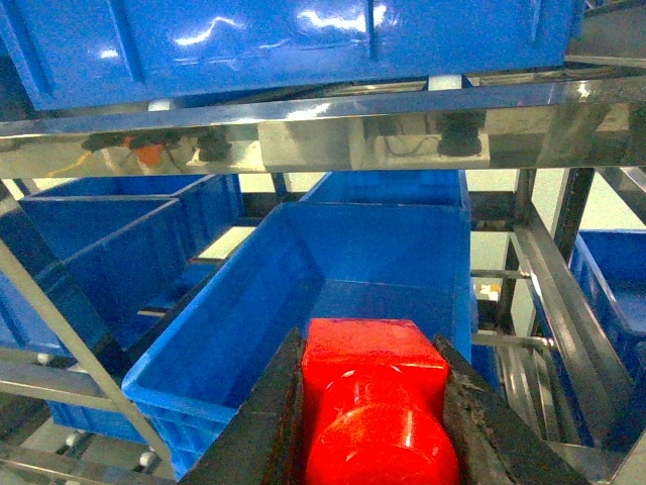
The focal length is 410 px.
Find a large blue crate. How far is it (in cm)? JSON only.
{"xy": [317, 260], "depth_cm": 78.1}
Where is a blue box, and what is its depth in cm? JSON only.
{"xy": [142, 50], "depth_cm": 32.9}
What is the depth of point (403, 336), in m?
0.09
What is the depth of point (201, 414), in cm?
35.7
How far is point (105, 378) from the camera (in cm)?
56.6
